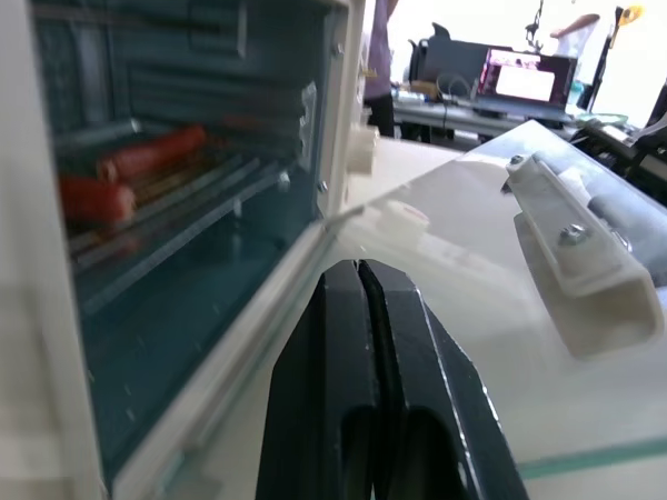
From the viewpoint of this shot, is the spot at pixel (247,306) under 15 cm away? nope
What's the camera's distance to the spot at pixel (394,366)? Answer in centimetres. 6.3 cm
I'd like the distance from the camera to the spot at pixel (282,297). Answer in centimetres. 27.1 cm
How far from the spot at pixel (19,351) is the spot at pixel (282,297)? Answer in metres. 0.176 m
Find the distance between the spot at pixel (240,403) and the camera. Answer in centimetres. 20.6 cm
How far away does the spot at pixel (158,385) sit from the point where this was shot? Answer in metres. 0.186 m
